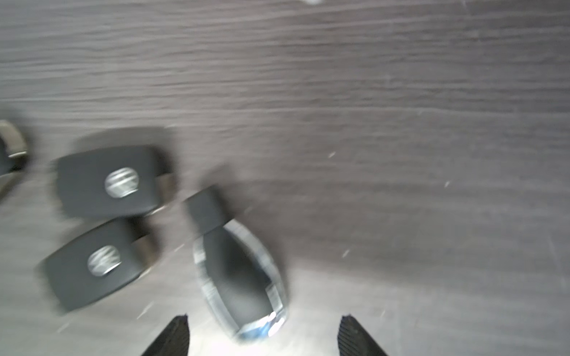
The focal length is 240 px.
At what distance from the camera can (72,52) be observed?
131 millimetres

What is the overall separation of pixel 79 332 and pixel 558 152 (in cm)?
26.2

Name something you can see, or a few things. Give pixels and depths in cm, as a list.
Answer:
- chrome-edged car key (238, 274): 11.2 cm

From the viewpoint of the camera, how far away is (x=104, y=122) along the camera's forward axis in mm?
131

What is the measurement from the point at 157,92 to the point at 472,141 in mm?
154

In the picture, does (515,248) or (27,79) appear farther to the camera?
(27,79)

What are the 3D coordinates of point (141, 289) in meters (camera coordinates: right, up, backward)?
(-0.082, -0.060, -0.132)

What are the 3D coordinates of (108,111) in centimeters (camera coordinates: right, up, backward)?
(-9.8, 3.4, -13.1)

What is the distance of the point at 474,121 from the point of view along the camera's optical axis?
114 millimetres

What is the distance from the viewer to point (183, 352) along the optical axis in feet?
0.27

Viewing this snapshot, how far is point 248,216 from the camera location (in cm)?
12.5

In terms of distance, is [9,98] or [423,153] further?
[9,98]

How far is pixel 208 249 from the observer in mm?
113

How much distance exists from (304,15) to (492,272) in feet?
0.46

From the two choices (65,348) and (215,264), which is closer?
(215,264)

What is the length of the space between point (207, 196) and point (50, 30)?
12.9 cm

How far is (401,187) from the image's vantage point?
0.12 meters

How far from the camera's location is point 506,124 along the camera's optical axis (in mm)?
113
